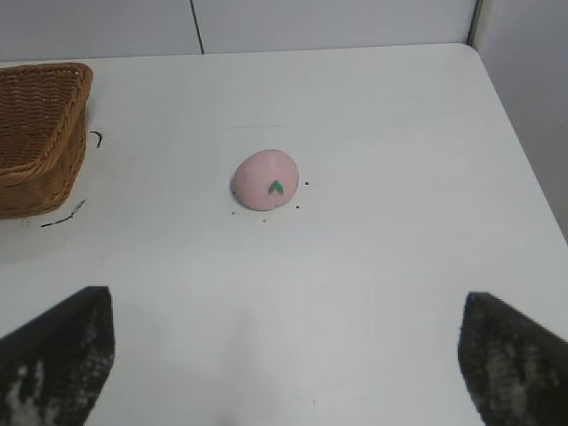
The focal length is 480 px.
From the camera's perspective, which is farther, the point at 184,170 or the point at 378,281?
the point at 184,170

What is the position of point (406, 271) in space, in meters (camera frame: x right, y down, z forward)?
(0.110, 0.052, 0.429)

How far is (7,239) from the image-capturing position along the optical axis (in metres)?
0.481

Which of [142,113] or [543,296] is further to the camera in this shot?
[142,113]

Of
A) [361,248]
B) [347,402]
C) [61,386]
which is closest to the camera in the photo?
[61,386]

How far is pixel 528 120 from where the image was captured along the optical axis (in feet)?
2.392

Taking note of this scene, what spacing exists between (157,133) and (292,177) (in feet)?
0.646

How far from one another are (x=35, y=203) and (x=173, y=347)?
0.212 meters

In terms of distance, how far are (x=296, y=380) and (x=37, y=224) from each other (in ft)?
1.015

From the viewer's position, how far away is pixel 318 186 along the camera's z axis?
507 millimetres

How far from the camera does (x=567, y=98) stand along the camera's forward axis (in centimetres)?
69.1

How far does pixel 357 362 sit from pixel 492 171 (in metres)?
0.266

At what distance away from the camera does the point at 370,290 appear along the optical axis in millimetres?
418

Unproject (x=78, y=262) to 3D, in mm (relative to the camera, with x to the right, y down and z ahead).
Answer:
(-192, 47, 457)

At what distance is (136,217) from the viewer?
49.1cm

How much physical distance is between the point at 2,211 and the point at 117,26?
1.092ft

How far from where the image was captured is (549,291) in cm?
40.7

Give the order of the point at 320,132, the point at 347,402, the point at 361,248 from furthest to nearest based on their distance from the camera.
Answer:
the point at 320,132
the point at 361,248
the point at 347,402

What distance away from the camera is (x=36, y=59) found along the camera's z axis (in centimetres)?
72.7

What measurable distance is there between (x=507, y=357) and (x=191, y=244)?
387mm

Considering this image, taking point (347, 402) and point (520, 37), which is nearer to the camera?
point (347, 402)

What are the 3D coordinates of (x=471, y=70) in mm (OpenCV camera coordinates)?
(251, -191, 638)

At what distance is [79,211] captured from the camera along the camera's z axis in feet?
1.647
